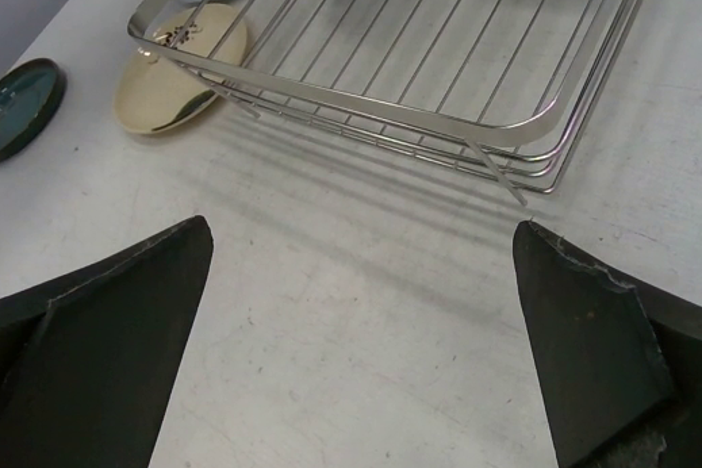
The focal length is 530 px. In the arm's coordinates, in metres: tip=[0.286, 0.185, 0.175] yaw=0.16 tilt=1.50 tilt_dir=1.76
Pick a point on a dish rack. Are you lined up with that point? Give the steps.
Dish rack: at (456, 43)
Spot straight below the gripper: (491, 371)
Error right in the image ≈ 0.003 m
Error up in the image ≈ 0.231 m
Image right, in the arm's axes = (cos(yaw), sin(yaw)) = (cos(0.16), sin(0.16)) = (0.987, 0.159)
Image up, in the arm's axes = (-sin(yaw), cos(yaw)) = (-0.159, 0.987)
Move = error right × image right + error up × image up = 0.003 × (0.987, 0.159) + 0.231 × (-0.159, 0.987) = (-0.034, 0.228) m
Goal = tip + move = (0.286, 0.185) + (-0.034, 0.228) = (0.252, 0.413) m
Distance to move = √((-0.034)² + 0.228²) = 0.231 m
Lined up (within 0.02 m)? 0.231 ≥ 0.02, so no
